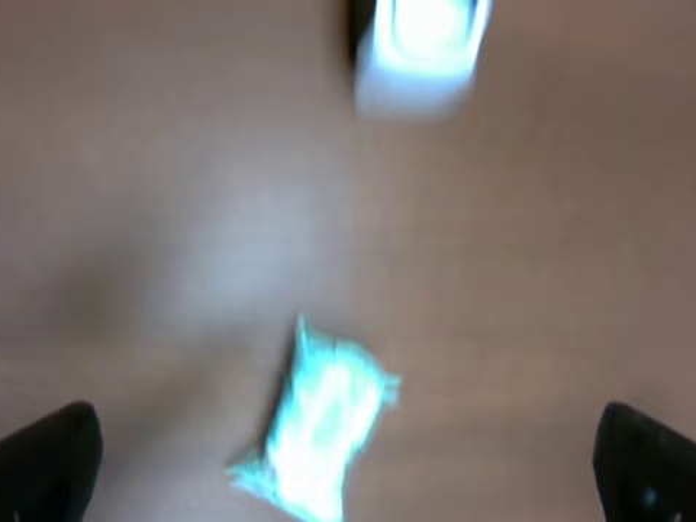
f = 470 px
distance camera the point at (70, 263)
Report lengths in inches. Estimated at 10.6 inches.
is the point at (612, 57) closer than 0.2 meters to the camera no
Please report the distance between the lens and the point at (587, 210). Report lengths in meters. The point at (587, 210) sits about 0.408 meters away.
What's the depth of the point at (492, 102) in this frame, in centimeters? The depth is 37.1 centimeters.
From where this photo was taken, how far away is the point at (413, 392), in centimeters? Depth: 35.3 centimeters.
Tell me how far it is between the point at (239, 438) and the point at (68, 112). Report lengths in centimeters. I'd say 22.6 centimeters.
